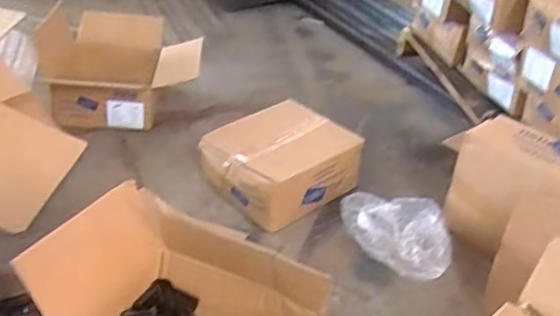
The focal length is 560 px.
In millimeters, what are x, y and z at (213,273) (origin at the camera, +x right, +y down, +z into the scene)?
(-113, 197, 954)

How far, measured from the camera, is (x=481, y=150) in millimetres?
1237

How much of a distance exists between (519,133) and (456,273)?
0.342 meters

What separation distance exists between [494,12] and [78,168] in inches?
48.86

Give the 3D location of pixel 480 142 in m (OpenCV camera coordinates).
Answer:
(0.446, -0.034, 1.244)

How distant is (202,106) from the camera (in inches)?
69.34

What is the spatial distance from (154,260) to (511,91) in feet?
4.007

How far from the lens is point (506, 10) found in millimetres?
1585

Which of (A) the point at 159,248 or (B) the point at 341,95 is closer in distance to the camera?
(A) the point at 159,248

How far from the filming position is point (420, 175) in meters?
1.645

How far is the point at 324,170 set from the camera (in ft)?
4.334

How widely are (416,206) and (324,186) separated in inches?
8.88

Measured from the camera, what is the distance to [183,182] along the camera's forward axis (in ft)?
4.644

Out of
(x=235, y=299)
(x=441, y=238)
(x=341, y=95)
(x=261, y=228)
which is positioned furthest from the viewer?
(x=341, y=95)

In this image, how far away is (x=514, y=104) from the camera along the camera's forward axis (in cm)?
167.0

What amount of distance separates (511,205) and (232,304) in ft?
1.997

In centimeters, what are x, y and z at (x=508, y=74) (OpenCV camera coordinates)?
(68.4, -25.0, 167.4)

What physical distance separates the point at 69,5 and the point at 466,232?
193.5 centimetres

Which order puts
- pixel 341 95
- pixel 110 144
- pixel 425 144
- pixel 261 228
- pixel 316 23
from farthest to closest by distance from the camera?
pixel 316 23 > pixel 341 95 > pixel 425 144 > pixel 110 144 > pixel 261 228

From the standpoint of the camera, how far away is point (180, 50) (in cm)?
171.1

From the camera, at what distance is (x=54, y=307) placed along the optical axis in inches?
30.59

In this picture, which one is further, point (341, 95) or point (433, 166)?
point (341, 95)

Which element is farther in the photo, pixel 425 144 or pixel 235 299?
pixel 425 144
